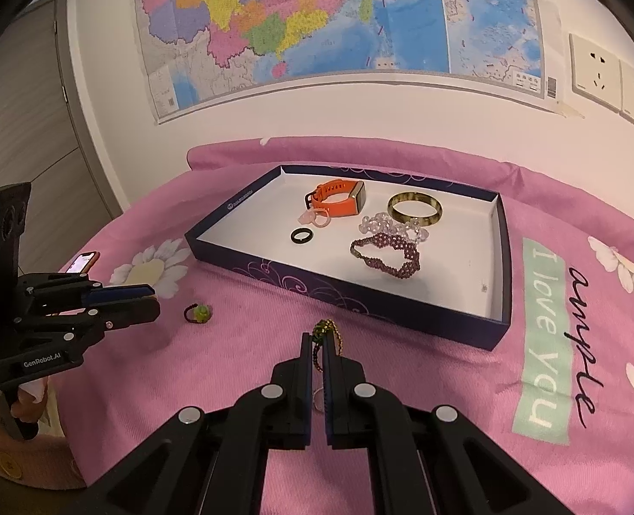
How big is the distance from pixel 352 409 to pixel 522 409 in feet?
0.427

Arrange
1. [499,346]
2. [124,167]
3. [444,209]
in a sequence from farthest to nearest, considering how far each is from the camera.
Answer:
1. [124,167]
2. [444,209]
3. [499,346]

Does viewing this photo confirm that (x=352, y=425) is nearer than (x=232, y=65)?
Yes

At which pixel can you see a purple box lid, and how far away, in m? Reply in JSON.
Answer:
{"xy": [502, 236], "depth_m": 0.196}

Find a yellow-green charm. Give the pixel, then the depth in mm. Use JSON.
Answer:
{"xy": [200, 313], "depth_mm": 197}

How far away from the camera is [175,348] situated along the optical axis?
0.597 feet

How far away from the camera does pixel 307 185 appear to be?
356 mm

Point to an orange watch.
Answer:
[339,200]

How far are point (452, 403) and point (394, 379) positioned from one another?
41 mm

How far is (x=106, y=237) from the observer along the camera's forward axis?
0.375 metres

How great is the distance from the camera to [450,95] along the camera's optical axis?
10.76 inches

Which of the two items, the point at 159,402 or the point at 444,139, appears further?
the point at 444,139

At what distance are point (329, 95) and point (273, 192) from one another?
0.190 meters

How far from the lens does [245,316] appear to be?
7.89 inches

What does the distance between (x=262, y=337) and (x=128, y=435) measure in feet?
0.442

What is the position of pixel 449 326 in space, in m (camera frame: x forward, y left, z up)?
(0.148, -0.084, -0.043)

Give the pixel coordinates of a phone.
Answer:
[83,262]

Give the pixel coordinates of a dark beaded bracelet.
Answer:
(389, 251)

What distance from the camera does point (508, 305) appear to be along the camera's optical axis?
135 millimetres

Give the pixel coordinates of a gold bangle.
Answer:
(415,209)

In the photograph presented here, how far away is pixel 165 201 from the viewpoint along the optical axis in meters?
0.425

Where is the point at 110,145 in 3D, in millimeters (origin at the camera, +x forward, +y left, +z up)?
(926, 1027, 587)

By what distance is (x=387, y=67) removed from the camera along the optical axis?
292 mm
